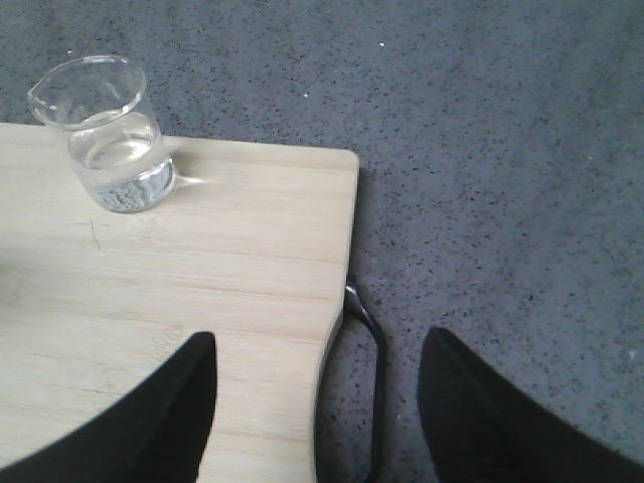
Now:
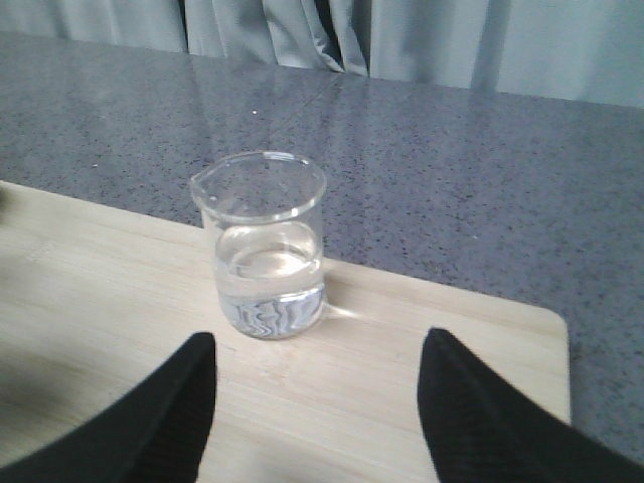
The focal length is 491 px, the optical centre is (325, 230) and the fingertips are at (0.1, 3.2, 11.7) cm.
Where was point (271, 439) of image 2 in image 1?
[146, 279]
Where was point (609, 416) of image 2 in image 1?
[387, 216]
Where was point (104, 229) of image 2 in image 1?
out of view
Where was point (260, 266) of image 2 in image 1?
[113, 156]
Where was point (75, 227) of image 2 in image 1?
out of view
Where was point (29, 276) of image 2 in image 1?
out of view
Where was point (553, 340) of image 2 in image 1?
[348, 172]
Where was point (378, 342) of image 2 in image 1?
[221, 198]
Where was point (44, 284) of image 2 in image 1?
out of view
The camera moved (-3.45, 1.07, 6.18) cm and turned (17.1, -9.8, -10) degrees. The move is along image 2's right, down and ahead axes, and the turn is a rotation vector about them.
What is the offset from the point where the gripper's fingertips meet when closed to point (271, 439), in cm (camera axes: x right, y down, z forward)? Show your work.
Match in image 1: (146, 279)
Lens distortion: small
With the camera's turn undone = (146, 279) rotated by (-17.1, 9.8, 10) degrees = (209, 403)
Parallax in x = 209 - 271 = -62 px
Pixels from centre = 209 - 325 = -116 px
Depth = (focal length * move right - pixels from centre * move ahead) / parallax = (491 * (-3.45) - (-116) * 6.18) / (-62) = (-1693.95 - (-716.88)) / (-62) = -977.07 / (-62) = 15.8 cm
Right of the camera = (x - centre x) * depth / focal length = (271 - 325) * 15.8 / 491 = -1.7 cm
Down from the camera = (y - centre y) * depth / focal length = (439 - 230) * 15.8 / 491 = 6.7 cm
From the fingertips = (right, down, depth) - fingertips = (-1.7, 6.7, 15.8) - (0.1, 3.2, 11.7) = (-1.8, 3.5, 4.1) cm
Between the fingers? no
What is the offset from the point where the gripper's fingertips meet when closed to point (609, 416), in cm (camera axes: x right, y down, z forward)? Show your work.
Match in image 1: (387, 216)
Lens distortion: small
With the camera's turn undone = (387, 216) rotated by (-17.1, 9.8, 10) degrees = (468, 388)
Parallax in x = 468 - 609 = -141 px
Pixels from centre = 468 - 325 = 143 px
Depth = (focal length * move right - pixels from centre * move ahead) / parallax = (491 * (-3.45) - 143 * 6.18) / (-141) = (-1693.95 - 883.74) / (-141) = -2577.69 / (-141) = 18.3 cm
Right of the camera ≈ 10.5 cm
Down from the camera ≈ 6.8 cm
From the fingertips = (right, down, depth) - fingertips = (10.5, 6.8, 18.3) - (0.1, 3.2, 11.7) = (10.4, 3.6, 6.6) cm
Between the fingers? no
